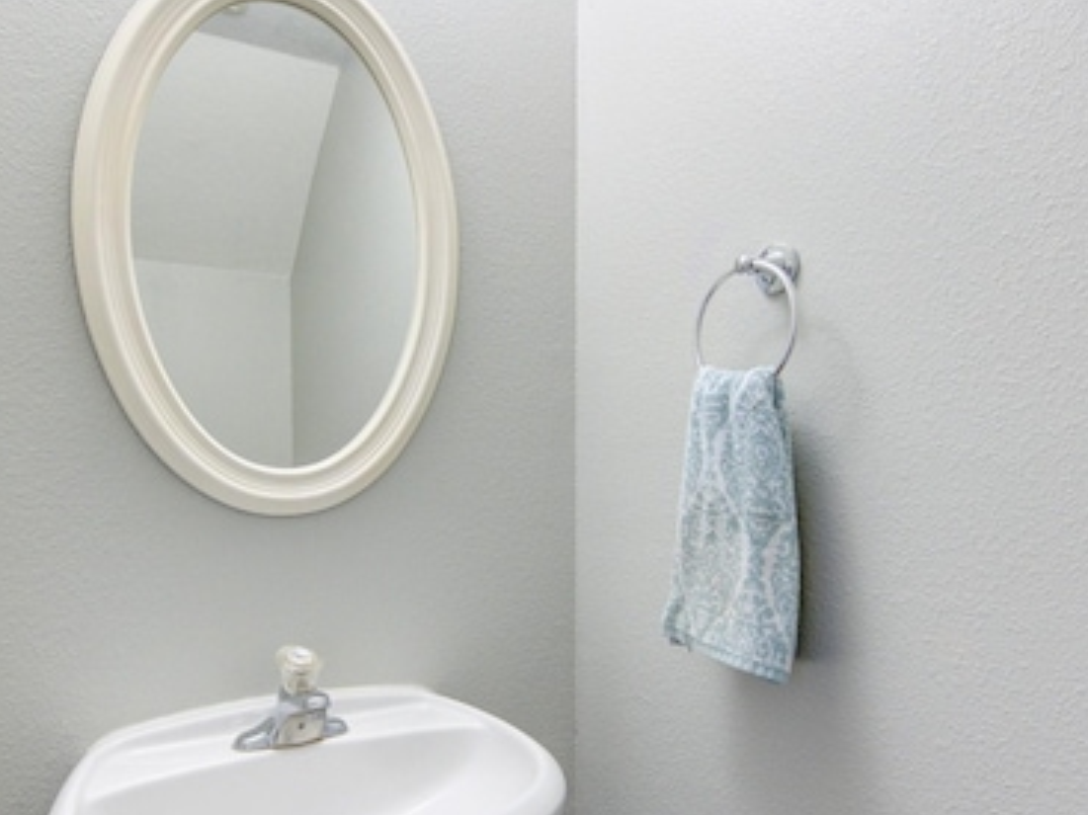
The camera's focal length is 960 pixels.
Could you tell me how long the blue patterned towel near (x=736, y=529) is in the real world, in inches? ~11.4 inches
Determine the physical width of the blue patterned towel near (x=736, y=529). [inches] ~4.6 inches
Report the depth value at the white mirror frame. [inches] ~40.2 inches
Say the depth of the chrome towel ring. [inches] ~38.6 inches
